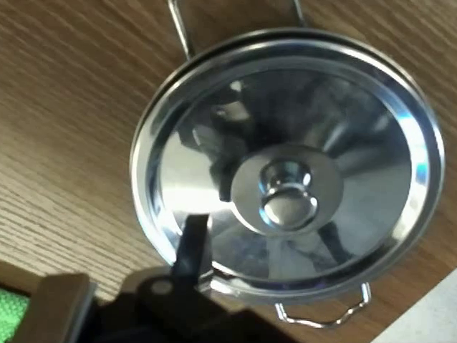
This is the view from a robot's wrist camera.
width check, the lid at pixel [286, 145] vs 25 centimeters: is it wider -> no
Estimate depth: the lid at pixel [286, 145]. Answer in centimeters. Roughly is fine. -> 16 centimeters
